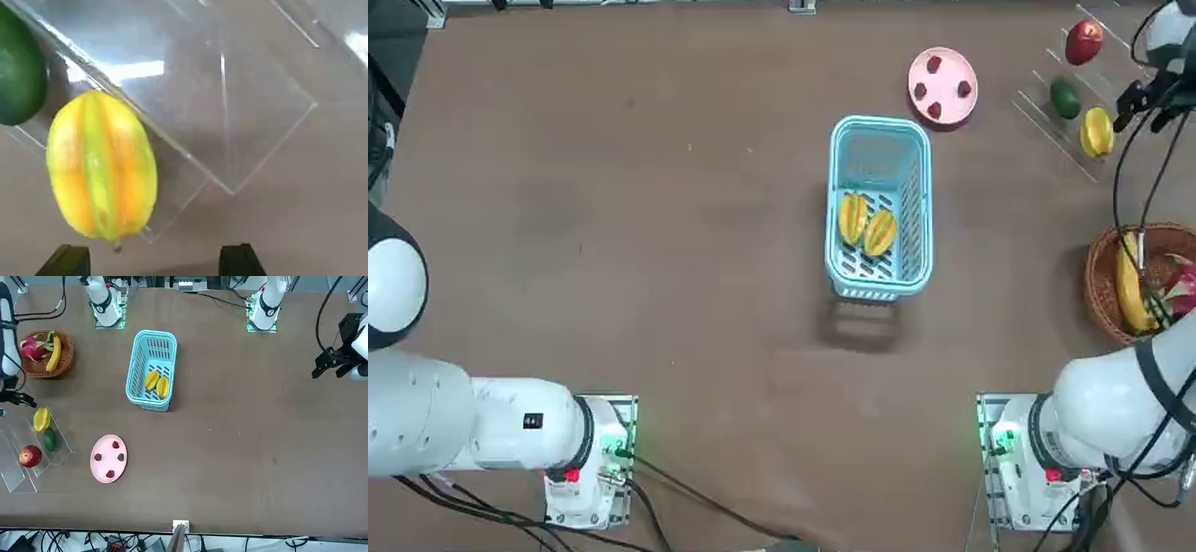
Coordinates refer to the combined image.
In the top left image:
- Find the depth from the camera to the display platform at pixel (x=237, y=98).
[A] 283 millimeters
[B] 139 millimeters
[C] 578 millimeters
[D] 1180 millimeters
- A
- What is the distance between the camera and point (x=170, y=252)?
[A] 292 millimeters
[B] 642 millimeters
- A
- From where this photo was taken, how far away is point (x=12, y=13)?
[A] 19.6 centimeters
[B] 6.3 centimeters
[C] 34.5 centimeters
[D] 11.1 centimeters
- A
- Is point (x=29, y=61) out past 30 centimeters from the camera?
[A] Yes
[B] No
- B
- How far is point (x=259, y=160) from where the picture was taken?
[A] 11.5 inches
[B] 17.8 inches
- A
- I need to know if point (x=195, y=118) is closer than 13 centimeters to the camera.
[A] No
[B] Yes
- A
